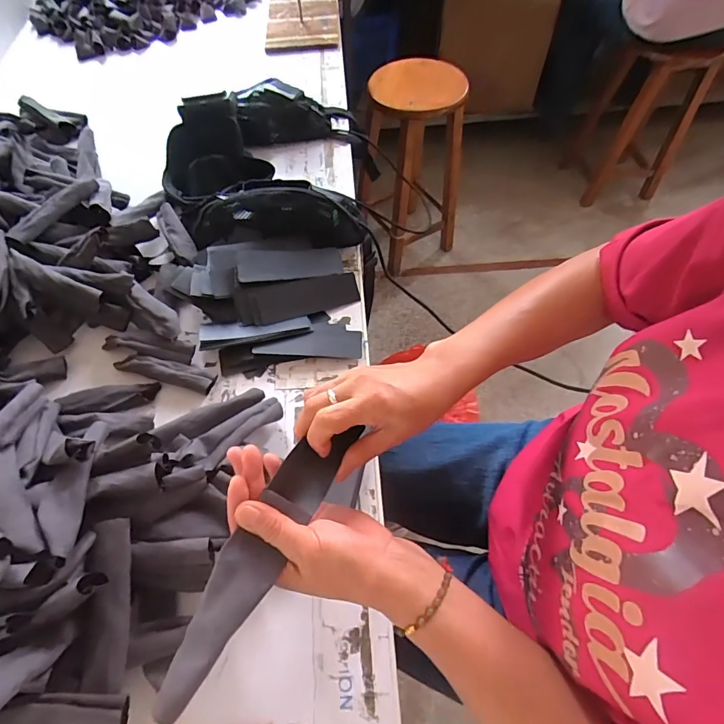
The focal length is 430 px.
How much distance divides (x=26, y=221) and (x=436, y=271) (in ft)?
4.392

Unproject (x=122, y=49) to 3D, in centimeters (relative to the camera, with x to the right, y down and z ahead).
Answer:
(-60.9, -79.3, 103.7)

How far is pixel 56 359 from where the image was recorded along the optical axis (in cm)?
57.6

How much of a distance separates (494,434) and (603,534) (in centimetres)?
30.3

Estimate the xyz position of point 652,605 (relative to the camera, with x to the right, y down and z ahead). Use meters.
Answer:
(0.158, 0.133, 0.244)

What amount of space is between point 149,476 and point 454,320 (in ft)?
4.743

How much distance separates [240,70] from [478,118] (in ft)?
4.376

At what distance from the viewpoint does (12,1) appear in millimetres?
1097

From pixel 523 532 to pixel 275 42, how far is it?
122.5cm

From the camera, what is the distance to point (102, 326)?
61.6cm

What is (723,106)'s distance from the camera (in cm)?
190.6

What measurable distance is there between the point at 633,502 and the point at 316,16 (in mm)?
1312

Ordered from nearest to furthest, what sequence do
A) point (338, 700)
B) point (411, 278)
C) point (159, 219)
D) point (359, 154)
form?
point (338, 700), point (159, 219), point (359, 154), point (411, 278)

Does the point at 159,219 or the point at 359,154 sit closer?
the point at 159,219

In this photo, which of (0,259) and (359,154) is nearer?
(0,259)

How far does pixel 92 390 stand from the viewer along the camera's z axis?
54.8cm

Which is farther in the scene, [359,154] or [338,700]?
[359,154]

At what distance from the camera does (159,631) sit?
0.406 meters

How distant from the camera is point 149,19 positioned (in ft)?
3.505

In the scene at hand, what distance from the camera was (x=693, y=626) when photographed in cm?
22.5

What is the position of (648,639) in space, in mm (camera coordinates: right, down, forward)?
(152, 148, 239)

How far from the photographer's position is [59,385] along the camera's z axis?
0.568 metres

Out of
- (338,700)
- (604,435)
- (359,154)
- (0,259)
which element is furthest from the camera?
(359,154)
